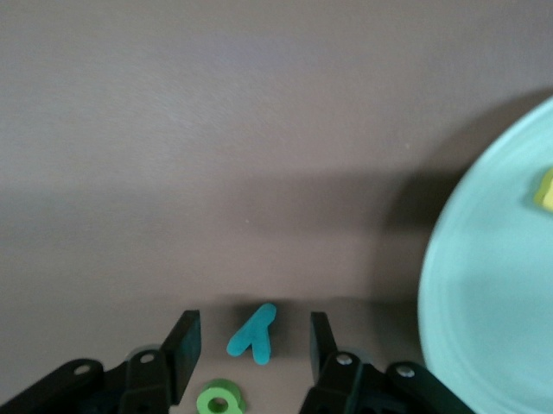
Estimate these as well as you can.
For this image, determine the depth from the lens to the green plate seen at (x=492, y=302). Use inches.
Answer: 6.5 inches
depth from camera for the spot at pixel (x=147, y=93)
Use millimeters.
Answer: 167 millimeters
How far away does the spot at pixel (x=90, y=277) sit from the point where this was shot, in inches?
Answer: 7.3 inches
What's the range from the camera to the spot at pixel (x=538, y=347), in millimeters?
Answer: 167 millimeters
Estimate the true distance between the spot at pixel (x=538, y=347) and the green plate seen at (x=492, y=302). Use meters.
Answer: 0.034 meters
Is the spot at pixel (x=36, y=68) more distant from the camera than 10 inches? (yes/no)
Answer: no
